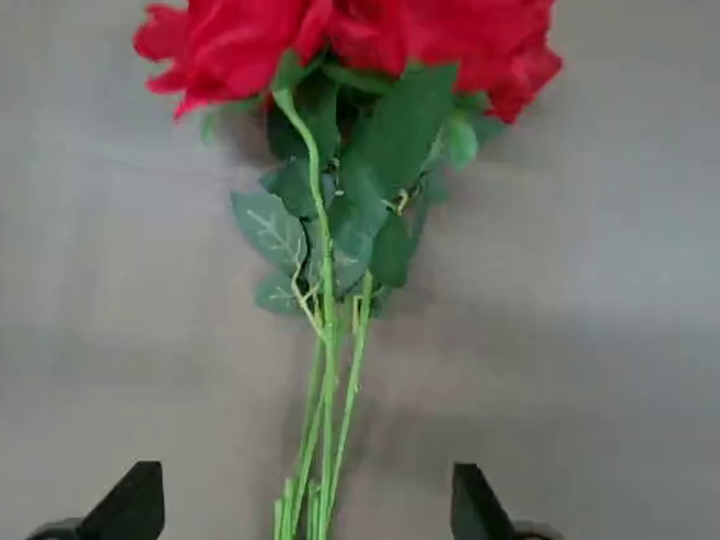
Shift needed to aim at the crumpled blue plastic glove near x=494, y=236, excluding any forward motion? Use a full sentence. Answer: I'd need a view that shows the crumpled blue plastic glove, and this one doesn't.
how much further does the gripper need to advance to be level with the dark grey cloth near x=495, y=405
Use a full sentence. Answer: No dark grey cloth in view, so I can't say.
L/R offset to the red flowers near x=341, y=190 from the tips? Tell me briefly. Answer: 0.9 centimeters to the right, roughly.
